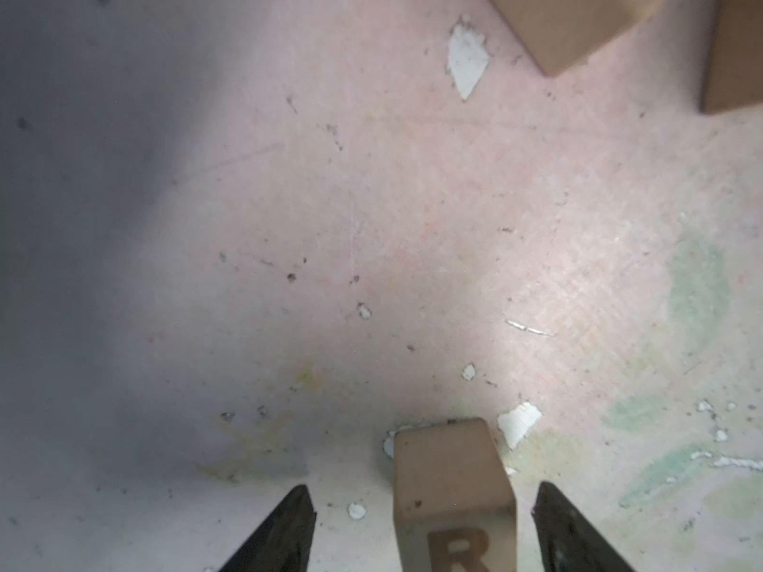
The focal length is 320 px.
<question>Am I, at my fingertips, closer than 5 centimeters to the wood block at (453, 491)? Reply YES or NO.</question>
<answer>YES</answer>
